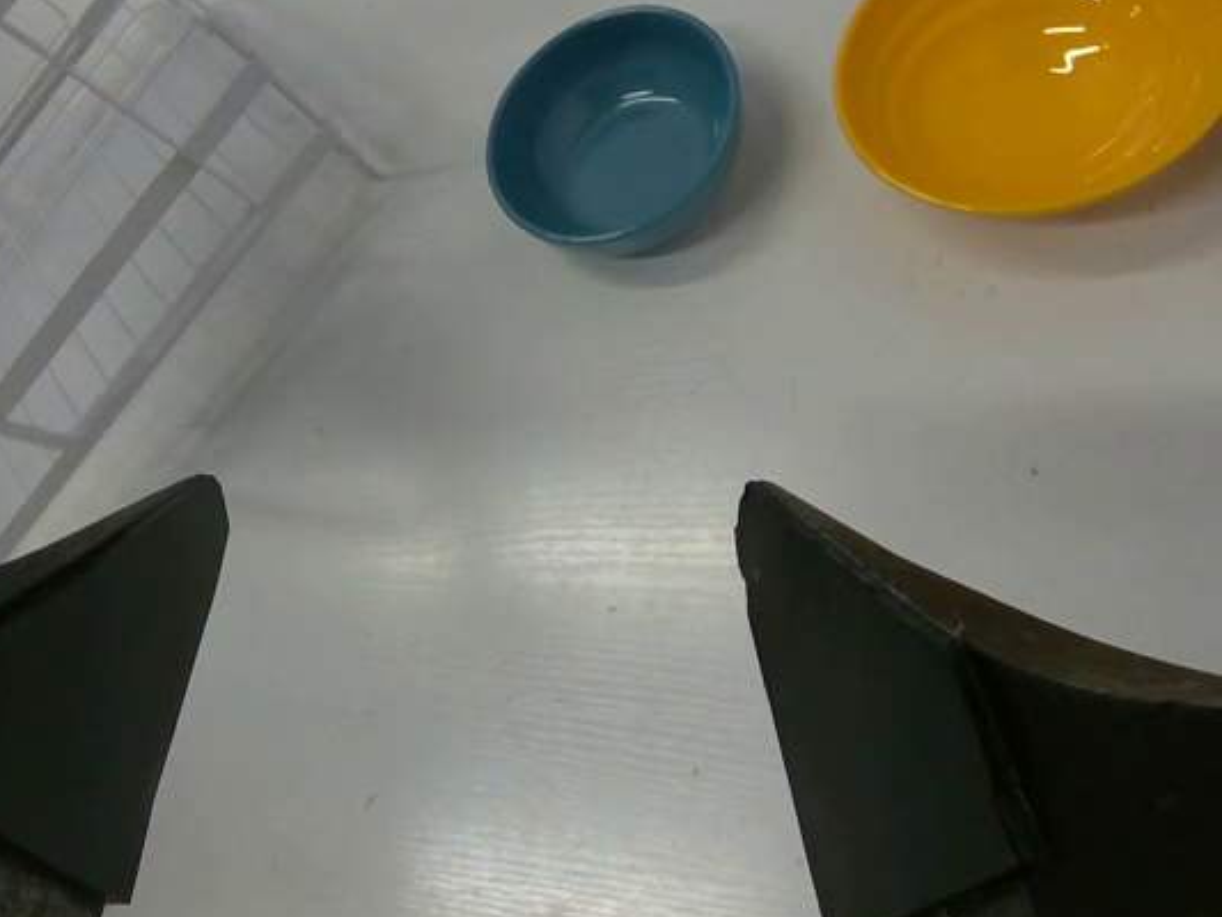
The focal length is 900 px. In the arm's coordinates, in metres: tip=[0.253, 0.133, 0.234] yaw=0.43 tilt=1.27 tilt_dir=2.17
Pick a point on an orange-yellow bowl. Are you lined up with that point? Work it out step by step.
Orange-yellow bowl: at (1030, 63)
Going straight down, the gripper lands at: (783, 626)
Gap right in the image ≈ 0.118 m
Gap up in the image ≈ 0.201 m
Image right, in the arm's axes = (cos(yaw), sin(yaw)) = (cos(0.43), sin(0.43)) = (0.909, 0.417)
Image up, in the arm's axes = (-sin(yaw), cos(yaw)) = (-0.417, 0.909)
Move = gap right × image right + gap up × image up = 0.118 × (0.909, 0.417) + 0.201 × (-0.417, 0.909) = (0.023, 0.232) m
Goal = tip + move = (0.253, 0.133) + (0.023, 0.232) = (0.276, 0.365) m
Length of the move = √(0.023² + 0.232²) = 0.233 m
Lined up (within 0.02 m)? 0.233 ≥ 0.02, so no
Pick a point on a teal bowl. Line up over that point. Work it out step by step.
Teal bowl: at (617, 124)
Going straight down, the gripper lands at: (783, 626)
Gap right in the image ≈ -0.052 m
Gap up in the image ≈ 0.234 m
Image right, in the arm's axes = (cos(yaw), sin(yaw)) = (cos(0.43), sin(0.43)) = (0.909, 0.417)
Image up, in the arm's axes = (-sin(yaw), cos(yaw)) = (-0.417, 0.909)
Move = gap right × image right + gap up × image up = -0.052 × (0.909, 0.417) + 0.234 × (-0.417, 0.909) = (-0.145, 0.191) m
Goal = tip + move = (0.253, 0.133) + (-0.145, 0.191) = (0.108, 0.324) m
Length of the move = √((-0.145)² + 0.191²) = 0.240 m
Already lined up (within 0.02 m)? 0.240 ≥ 0.02, so no
